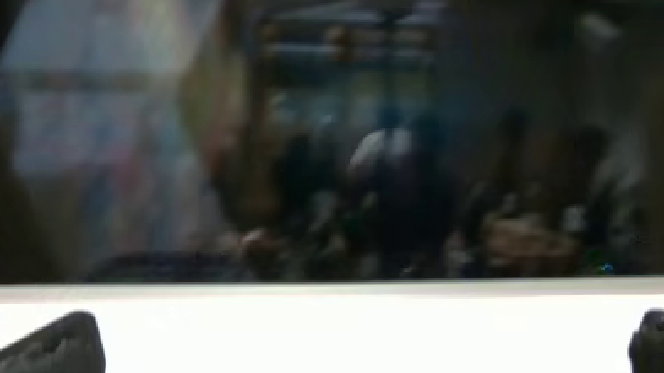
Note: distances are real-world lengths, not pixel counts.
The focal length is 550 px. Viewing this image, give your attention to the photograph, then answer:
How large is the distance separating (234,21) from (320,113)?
0.151 m

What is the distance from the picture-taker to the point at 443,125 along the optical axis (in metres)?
0.685

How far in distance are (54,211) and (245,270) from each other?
0.234 meters

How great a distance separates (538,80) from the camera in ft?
2.246

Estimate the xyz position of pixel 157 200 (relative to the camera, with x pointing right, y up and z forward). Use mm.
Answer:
(-207, -15, 672)

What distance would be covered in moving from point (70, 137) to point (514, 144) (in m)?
0.543

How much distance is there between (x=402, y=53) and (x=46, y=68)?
0.422 metres

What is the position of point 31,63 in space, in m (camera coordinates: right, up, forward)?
(-0.348, 0.144, 0.645)

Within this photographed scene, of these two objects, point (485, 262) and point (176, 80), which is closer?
point (176, 80)

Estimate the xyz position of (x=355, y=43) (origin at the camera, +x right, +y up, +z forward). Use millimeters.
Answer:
(30, 177, 666)

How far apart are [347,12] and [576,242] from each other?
1.379 feet

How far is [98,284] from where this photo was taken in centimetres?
67.5

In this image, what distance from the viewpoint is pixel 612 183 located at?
0.705m

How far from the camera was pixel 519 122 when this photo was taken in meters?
0.690

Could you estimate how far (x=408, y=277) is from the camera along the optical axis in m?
0.701

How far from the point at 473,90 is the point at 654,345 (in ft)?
2.063

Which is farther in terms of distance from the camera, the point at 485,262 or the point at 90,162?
the point at 485,262

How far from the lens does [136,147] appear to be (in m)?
0.664

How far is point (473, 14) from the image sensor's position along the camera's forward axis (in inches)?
26.35

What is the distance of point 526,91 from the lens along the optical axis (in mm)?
686
